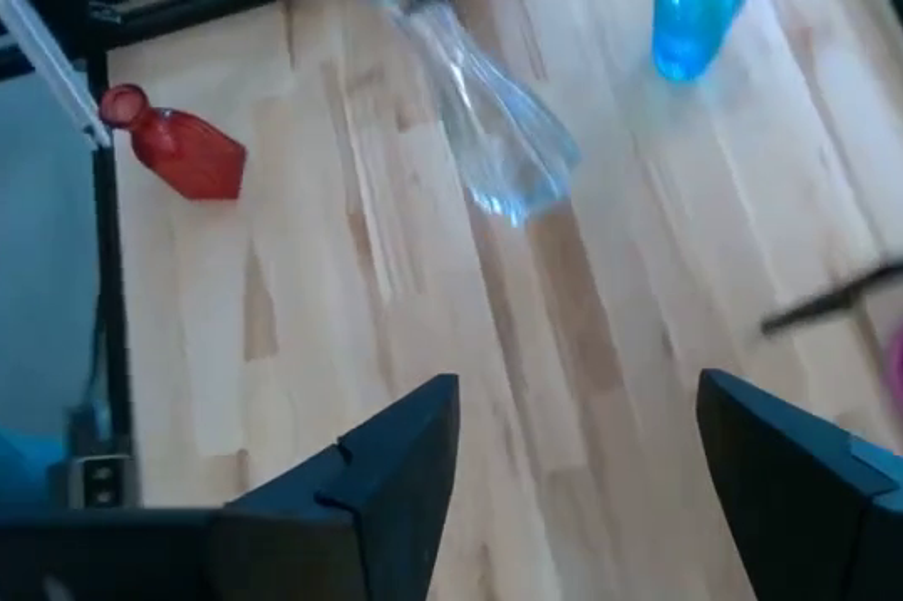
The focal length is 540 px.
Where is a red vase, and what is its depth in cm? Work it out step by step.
Location: (185, 149)
Edges: (154, 171), (190, 115)
Apparent size = √((190 - 154)² + (171 - 115)²) = 67 px
Physical size ≈ 5.5 cm
Distance from the camera = focal length × physical size / apparent size = 540 × 5.5 / 67 = 44.3 cm
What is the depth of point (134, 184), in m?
0.505
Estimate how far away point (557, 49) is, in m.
0.496
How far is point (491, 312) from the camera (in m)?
0.446
